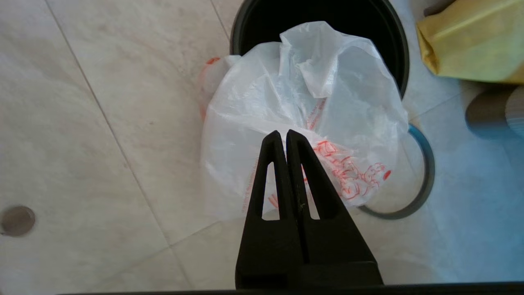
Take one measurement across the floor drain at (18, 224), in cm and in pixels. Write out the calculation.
True size ≈ 6.0 cm
Edge pixels: (18, 204), (18, 237)
Size in pixels = 237 - 204 = 33 px
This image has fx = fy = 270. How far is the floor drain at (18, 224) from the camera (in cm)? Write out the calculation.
Distance from the camera = focal length · true size / size in pixels = 270 · 6.0 / 33 = 49.1 cm
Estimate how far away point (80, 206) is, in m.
0.53
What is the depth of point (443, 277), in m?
0.71
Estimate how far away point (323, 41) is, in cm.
28.5
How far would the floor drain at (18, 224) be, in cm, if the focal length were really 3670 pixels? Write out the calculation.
Distance from the camera = focal length · true size / size in pixels = 3670 · 6.0 / 33 = 667.3 cm
